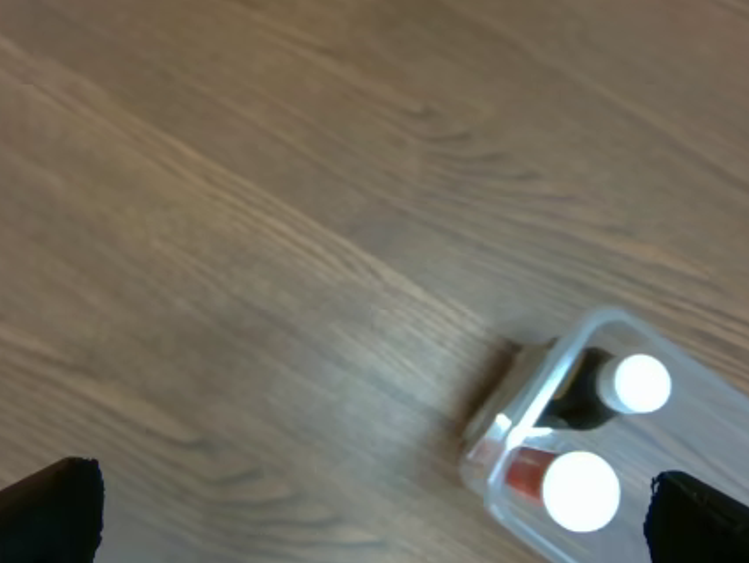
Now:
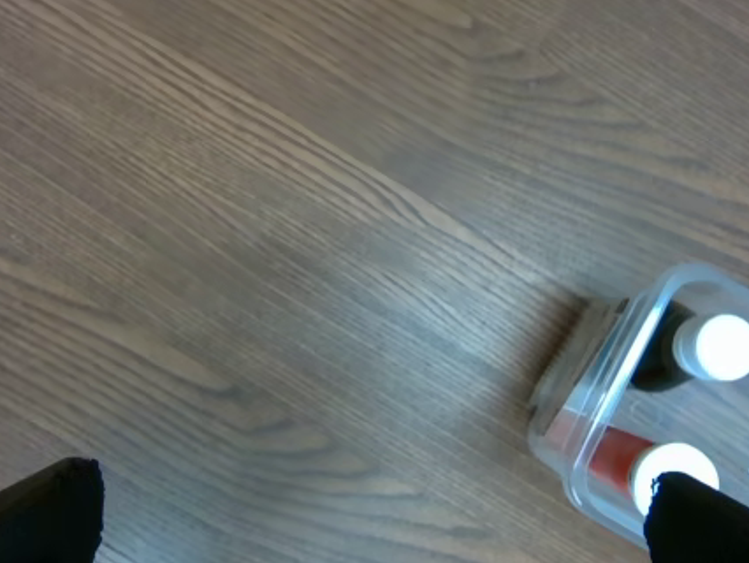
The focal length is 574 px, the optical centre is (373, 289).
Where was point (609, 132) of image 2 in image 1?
[546, 204]
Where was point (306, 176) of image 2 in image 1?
[275, 241]
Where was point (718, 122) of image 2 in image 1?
[639, 196]
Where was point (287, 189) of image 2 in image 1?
[257, 252]
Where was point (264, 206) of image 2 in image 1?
[235, 268]
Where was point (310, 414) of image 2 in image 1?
[276, 464]
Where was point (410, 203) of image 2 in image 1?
[370, 266]
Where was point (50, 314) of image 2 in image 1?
[25, 369]
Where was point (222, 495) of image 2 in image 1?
[189, 547]
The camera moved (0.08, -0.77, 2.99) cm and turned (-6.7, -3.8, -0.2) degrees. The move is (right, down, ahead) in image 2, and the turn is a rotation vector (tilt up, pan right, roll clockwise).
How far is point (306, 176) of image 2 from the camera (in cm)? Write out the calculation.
Match in image 1: (275, 241)
Lens distortion: small
Corrected for the turn = (275, 241) rotated by (6.7, 3.8, 0.2) degrees = (313, 173)
Disparity in x = 313 - 306 = 7 px, too small to triangulate
Depth ~ 36.0 cm
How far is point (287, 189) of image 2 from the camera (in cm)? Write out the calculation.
Match in image 1: (257, 252)
Lens distortion: small
Corrected for the turn = (257, 252) rotated by (6.7, 3.8, 0.2) degrees = (295, 184)
Disparity in x = 295 - 287 = 8 px, too small to triangulate
Depth ~ 35.8 cm
